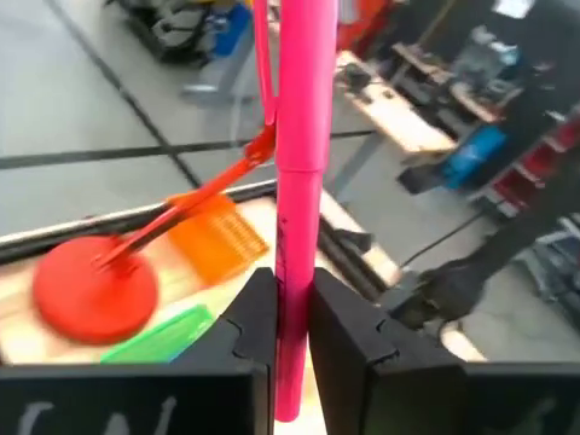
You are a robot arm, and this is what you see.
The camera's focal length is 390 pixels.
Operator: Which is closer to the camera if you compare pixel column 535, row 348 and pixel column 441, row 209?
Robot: pixel column 535, row 348
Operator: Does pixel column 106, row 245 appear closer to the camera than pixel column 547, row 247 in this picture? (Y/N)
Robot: Y
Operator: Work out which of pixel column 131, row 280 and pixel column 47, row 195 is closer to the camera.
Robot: pixel column 131, row 280
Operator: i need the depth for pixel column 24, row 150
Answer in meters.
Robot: 1.69 meters
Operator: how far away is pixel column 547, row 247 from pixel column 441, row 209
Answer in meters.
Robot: 0.96 meters
